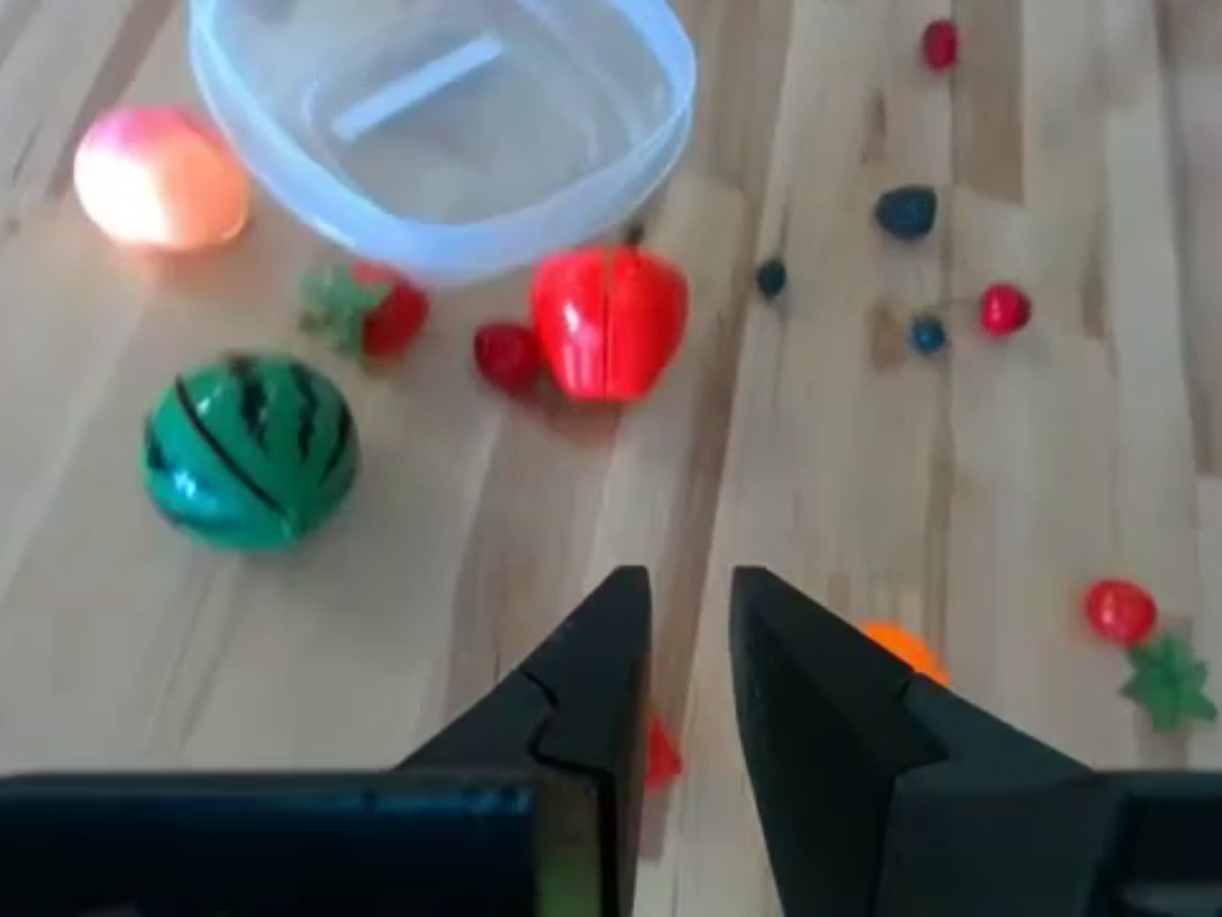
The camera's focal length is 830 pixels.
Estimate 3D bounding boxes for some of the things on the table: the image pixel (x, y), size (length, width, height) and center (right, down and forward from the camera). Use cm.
- toy watermelon: [250, 452]; [5.6, 5.1, 5.9]; [-10.8, 0.4, 25.9] cm
- orange toy fruit: [148, 177]; [5.1, 3.8, 4.3]; [-15.6, -9.2, 29.4] cm
- toy strawberry: [362, 309]; [4.1, 2.9, 2.7]; [-8.8, -5.1, 30.1] cm
- red plastic piece: [607, 322]; [5.3, 4.6, 4.9]; [-0.3, -4.2, 30.4] cm
- red plastic piece: [393, 327]; [2.8, 2.4, 2.6]; [-7.9, -5.3, 30.4] cm
- red plastic piece: [507, 355]; [2.5, 2.1, 1.7]; [-3.9, -3.6, 31.1] cm
- red plastic piece: [1121, 612]; [2.5, 2.1, 1.8]; [20.2, 6.3, 32.3] cm
- red plastic piece: [1004, 309]; [2.1, 1.7, 1.8]; [17.5, -6.5, 36.6] cm
- dark blue berry: [905, 212]; [2.5, 1.8, 1.8]; [13.4, -11.2, 37.5] cm

